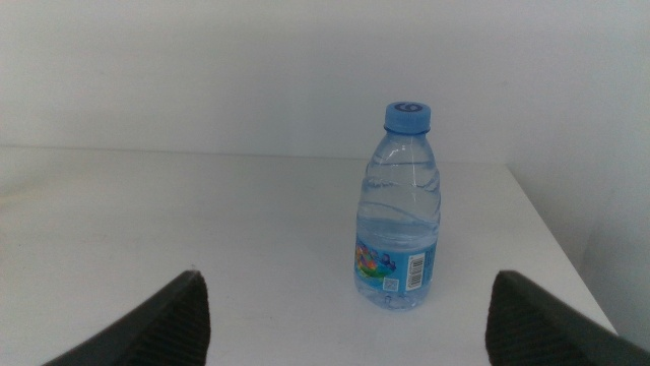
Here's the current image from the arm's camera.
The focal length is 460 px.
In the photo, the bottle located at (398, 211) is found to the right of the gripper.
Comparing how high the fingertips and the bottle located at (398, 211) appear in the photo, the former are lower.
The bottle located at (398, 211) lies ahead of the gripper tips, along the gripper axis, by 21 cm.
